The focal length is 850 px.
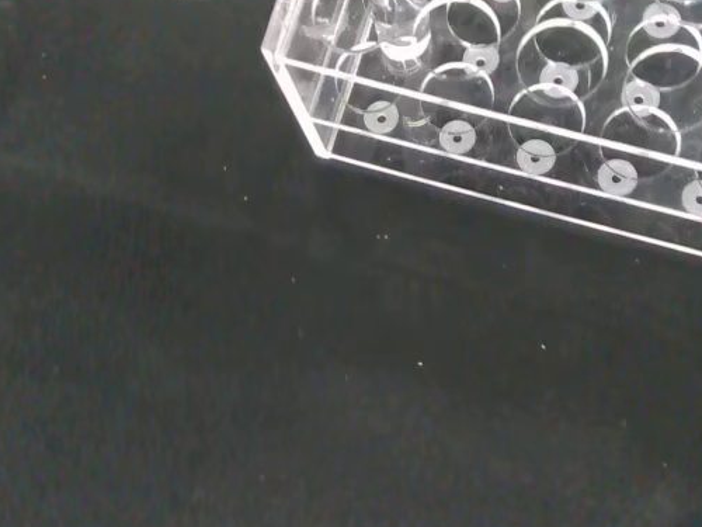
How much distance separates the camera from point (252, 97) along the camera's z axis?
273 millimetres

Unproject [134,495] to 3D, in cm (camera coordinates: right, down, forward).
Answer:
(-6.3, 6.8, 25.1)

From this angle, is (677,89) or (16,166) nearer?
(677,89)

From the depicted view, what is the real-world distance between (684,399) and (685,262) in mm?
39

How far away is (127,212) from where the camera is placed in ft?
0.886

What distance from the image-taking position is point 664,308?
245mm

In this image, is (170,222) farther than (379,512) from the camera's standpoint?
Yes

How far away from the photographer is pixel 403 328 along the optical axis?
0.828 ft

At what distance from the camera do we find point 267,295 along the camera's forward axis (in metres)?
0.259

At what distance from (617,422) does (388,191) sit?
0.094 metres

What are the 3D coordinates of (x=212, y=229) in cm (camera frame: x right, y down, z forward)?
(-4.3, -1.0, 26.5)

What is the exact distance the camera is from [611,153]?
0.250 metres

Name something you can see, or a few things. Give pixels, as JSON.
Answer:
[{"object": "clear test tube", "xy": [399, 4]}]

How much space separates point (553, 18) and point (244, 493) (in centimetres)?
16.8

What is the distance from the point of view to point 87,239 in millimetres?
270

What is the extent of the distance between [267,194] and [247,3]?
0.212ft

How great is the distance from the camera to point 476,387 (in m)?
0.246
